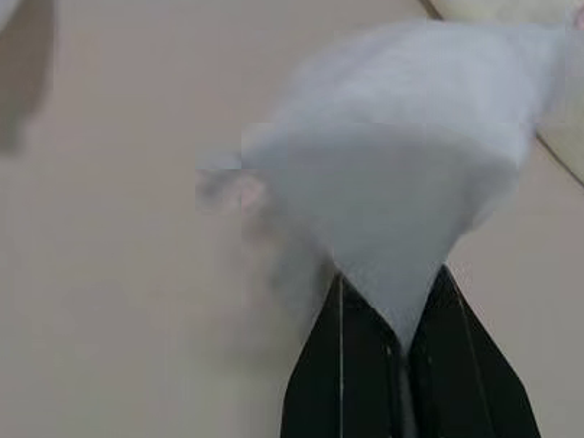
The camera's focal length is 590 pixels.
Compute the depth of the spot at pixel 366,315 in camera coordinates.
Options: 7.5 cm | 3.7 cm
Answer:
7.5 cm
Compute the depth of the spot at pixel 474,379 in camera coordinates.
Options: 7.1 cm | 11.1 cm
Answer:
7.1 cm
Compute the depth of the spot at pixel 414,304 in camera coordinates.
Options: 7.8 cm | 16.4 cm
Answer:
7.8 cm
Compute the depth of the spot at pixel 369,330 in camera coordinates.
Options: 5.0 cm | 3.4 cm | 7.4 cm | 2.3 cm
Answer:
7.4 cm
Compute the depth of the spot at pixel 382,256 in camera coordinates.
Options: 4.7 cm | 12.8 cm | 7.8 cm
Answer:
7.8 cm
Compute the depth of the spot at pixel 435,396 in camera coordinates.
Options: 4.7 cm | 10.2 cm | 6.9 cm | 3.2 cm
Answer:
6.9 cm
